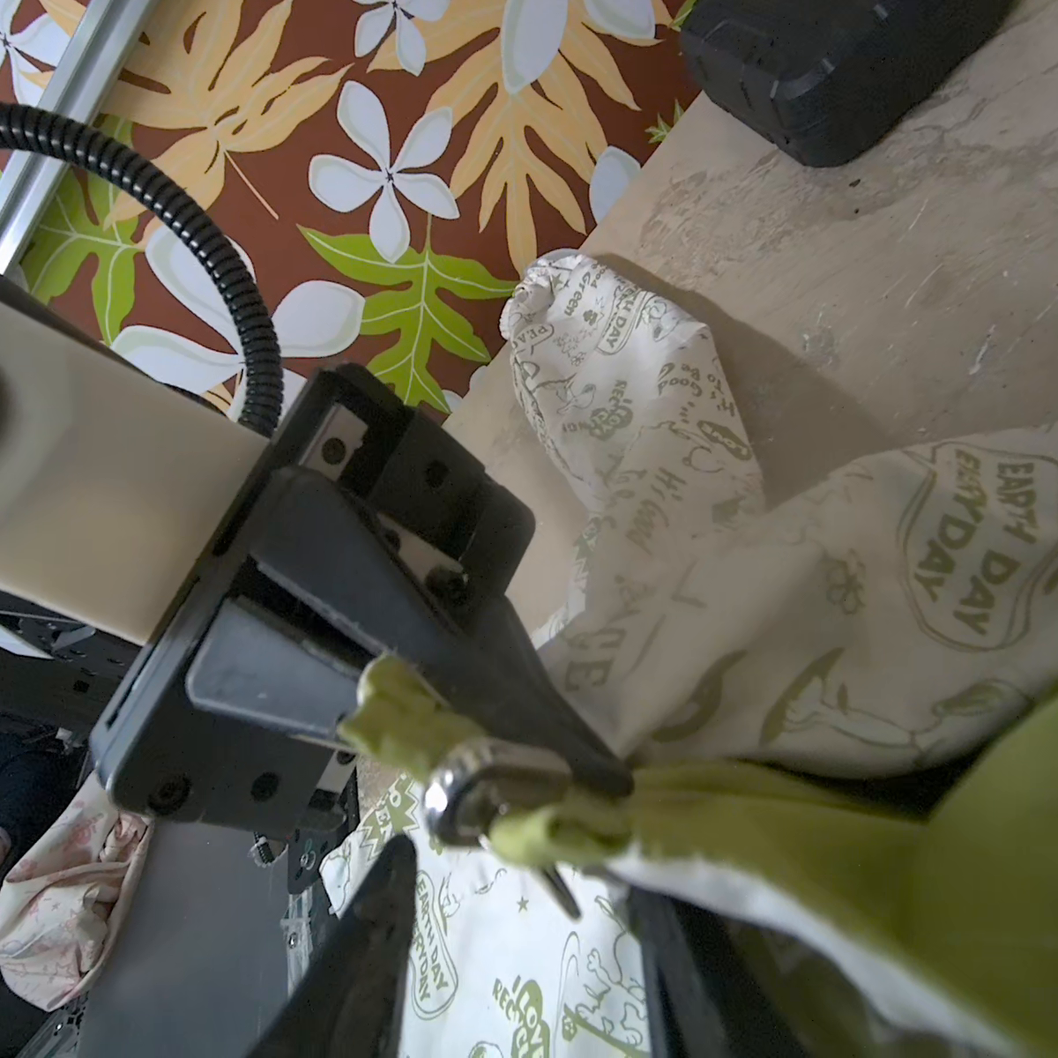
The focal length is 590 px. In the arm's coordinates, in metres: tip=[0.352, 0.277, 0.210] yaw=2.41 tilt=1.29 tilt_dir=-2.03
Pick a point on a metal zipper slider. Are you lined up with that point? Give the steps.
Metal zipper slider: at (480, 791)
Spot straight below the gripper: (905, 984)
Offset right in the picture ~ 0.015 m (as if seen from straight overhead; perspective puts the point's pixel left of the landing spot)
Offset up in the picture ~ 0.001 m
Picture right, in the arm's axes = (cos(yaw), sin(yaw)) = (cos(2.41), sin(2.41)) = (-0.744, 0.668)
Picture up, in the arm's axes = (-sin(yaw), cos(yaw)) = (-0.668, -0.744)
Move = offset right * picture right + offset up * picture up = 0.015 * (-0.744, 0.668) + 0.001 * (-0.668, -0.744) = (-0.012, 0.009) m
Target = tip + move = (0.352, 0.277) + (-0.012, 0.009) = (0.340, 0.286) m
Distance to move = sqrt((-0.012)**2 + 0.009**2) = 0.015 m
Lined up (within 0.02 m)? 0.015 < 0.02, so yes
